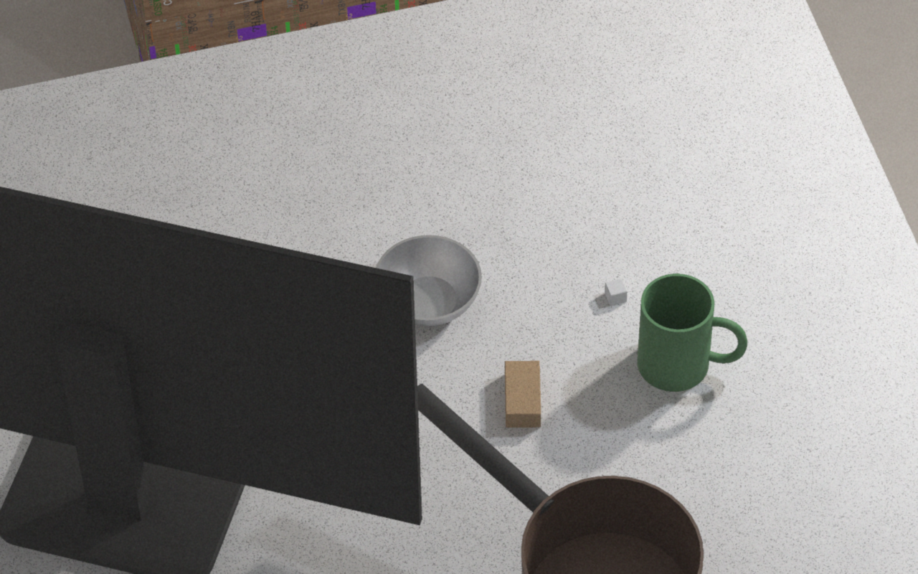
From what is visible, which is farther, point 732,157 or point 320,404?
point 732,157

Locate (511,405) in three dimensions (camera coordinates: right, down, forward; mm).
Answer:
(52, 118, 2996)

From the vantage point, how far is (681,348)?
2.976m

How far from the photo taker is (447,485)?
2968 millimetres

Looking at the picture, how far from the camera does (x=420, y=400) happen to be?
2.882m

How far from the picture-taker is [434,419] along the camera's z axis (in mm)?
2878

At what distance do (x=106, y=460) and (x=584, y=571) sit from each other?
469 millimetres

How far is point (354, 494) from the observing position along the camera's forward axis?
2840 mm

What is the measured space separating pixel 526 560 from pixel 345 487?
18.5 centimetres

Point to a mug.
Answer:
(680, 333)

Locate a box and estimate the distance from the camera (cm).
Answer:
(523, 394), 300.5 cm

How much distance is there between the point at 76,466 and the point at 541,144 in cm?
62.5

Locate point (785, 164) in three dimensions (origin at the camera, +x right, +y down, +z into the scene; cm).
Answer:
(34.7, -13.0, 321.3)

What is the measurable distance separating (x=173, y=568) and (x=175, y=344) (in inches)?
11.04

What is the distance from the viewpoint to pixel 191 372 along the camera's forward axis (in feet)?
9.038

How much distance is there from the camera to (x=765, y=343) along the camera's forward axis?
120.84 inches

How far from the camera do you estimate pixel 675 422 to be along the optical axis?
3.011m

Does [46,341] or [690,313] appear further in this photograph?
[690,313]
